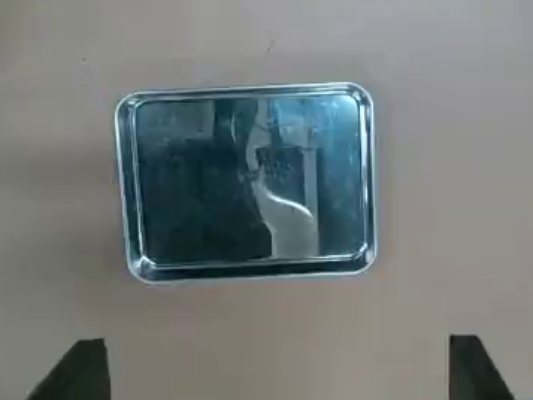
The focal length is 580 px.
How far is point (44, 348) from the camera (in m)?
0.64
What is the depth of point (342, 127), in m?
0.61
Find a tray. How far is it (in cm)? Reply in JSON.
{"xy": [248, 182], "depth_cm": 61.4}
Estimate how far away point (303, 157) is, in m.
0.61
